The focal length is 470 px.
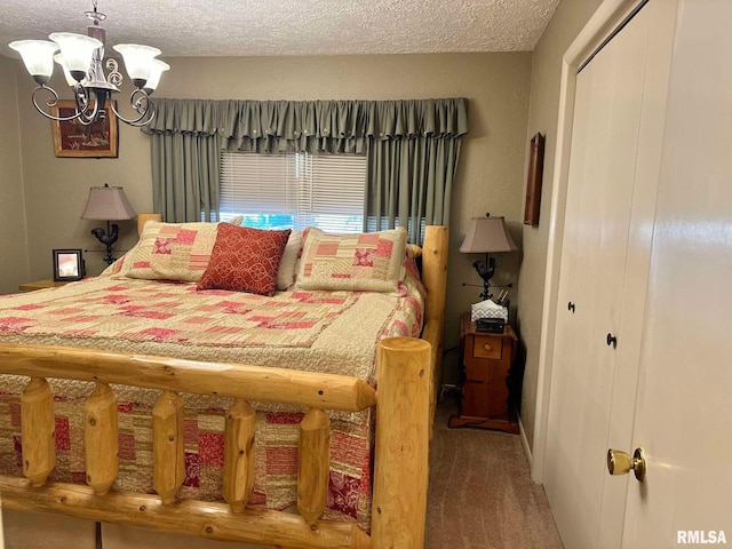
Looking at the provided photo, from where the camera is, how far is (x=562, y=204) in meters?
2.06

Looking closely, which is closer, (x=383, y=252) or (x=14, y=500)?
(x=14, y=500)

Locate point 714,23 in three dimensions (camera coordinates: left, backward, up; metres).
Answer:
(-0.44, -0.59, 0.32)

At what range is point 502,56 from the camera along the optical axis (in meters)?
3.05

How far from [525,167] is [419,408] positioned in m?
2.40

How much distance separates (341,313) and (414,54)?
2.06m

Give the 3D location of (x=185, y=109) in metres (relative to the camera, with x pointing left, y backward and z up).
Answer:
(1.28, -3.31, 1.17)

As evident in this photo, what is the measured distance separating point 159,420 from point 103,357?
0.74 feet

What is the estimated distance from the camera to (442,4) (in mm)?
2404

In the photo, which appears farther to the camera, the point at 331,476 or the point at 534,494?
the point at 534,494

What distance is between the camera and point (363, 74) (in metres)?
3.21

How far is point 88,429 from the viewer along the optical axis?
1263 mm

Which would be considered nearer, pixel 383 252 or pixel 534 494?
pixel 534 494

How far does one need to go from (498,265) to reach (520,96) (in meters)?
1.12

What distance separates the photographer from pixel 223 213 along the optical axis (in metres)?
3.48

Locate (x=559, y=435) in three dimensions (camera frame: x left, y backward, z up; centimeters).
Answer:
(-80, -194, -67)

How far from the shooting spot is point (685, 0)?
0.68 metres

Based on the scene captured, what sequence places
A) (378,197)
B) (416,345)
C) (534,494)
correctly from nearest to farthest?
(416,345)
(534,494)
(378,197)

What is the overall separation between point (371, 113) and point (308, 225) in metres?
0.90

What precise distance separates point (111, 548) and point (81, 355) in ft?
2.03

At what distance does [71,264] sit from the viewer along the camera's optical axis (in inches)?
134

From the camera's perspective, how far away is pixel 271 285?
2570 mm

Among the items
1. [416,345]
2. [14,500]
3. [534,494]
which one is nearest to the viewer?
[416,345]
